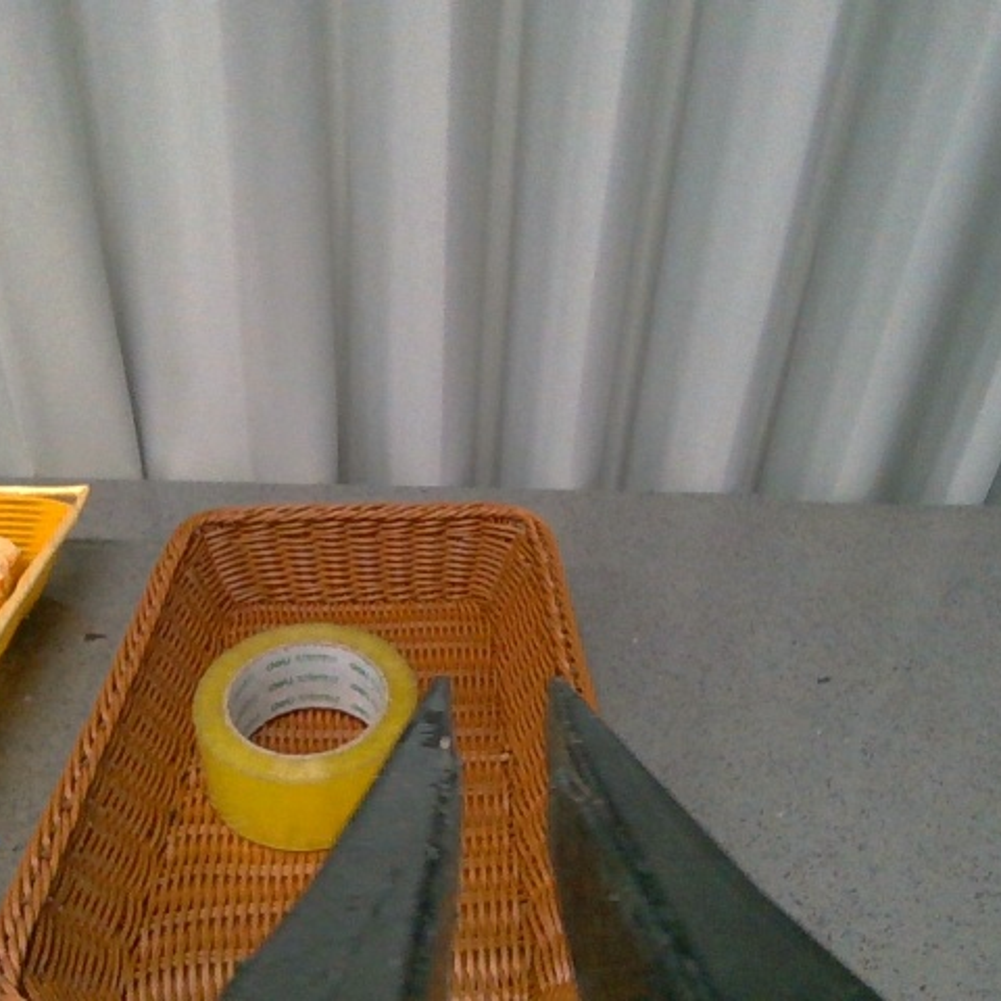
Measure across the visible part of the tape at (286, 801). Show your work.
True size ≈ 11.3 cm
Opposite edges: (229, 825), (347, 628)
Apparent size = √((347 − 229)² + (825 − 628)²) = 230 px
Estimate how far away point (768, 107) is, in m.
0.563
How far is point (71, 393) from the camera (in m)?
0.674
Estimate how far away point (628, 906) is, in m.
0.068
